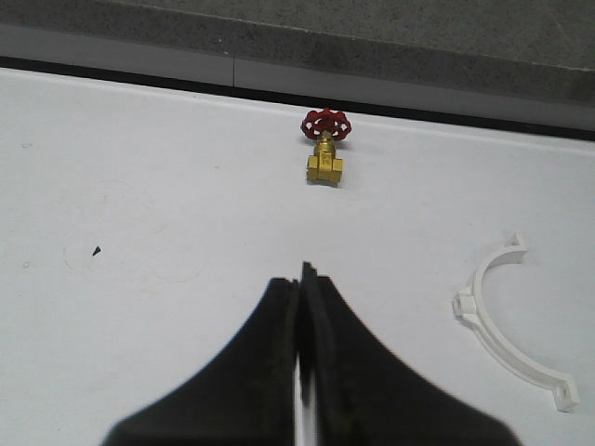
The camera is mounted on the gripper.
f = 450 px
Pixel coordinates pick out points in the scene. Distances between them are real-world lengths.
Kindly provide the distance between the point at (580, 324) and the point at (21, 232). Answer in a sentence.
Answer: The point at (21, 232) lies at a distance from the point at (580, 324) of about 475mm.
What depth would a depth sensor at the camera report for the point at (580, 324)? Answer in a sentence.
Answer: The point at (580, 324) sits 389mm from the camera.
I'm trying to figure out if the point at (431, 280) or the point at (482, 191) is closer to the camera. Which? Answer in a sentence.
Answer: Looking at the point at (431, 280) and the point at (482, 191), the camera sits closer to the point at (431, 280).
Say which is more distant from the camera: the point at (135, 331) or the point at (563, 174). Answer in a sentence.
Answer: Seen from the camera, of the point at (135, 331) and the point at (563, 174) the further one is the point at (563, 174).
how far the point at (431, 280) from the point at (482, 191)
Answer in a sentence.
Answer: In the real scene, the point at (431, 280) and the point at (482, 191) are separated by 136mm, point to point.
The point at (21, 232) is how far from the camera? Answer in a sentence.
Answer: The point at (21, 232) lies at roughly 381mm from the camera.
